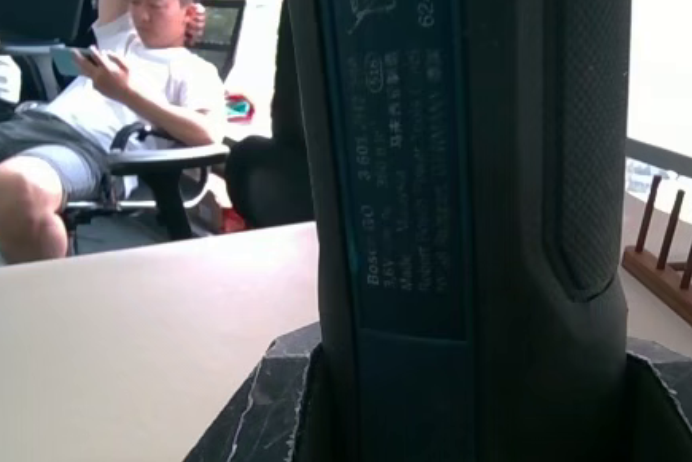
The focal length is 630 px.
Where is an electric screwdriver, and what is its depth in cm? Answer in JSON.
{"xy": [462, 21], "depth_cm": 5.7}
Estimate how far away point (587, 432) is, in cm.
7.3
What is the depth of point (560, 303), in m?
0.07
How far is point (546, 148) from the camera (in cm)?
6.1
